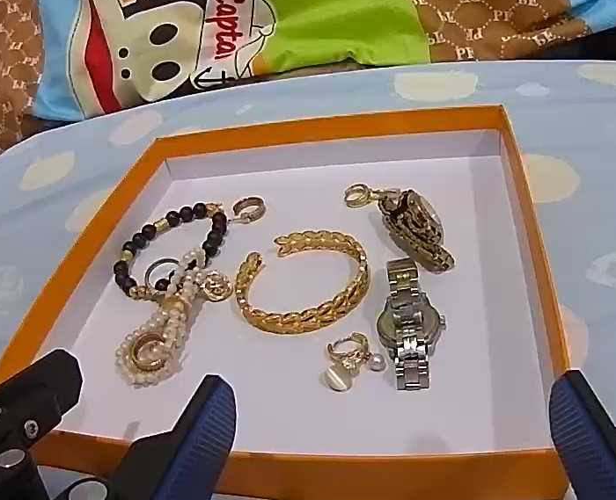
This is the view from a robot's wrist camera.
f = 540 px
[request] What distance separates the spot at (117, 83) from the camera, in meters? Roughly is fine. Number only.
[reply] 0.49
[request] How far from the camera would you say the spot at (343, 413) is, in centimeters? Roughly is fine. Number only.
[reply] 18
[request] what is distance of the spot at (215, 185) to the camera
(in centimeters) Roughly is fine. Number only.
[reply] 33
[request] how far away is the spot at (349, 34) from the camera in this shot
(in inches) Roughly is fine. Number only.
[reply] 18
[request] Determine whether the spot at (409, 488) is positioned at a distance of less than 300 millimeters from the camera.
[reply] Yes.
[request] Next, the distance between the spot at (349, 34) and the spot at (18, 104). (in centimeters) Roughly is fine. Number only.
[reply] 35
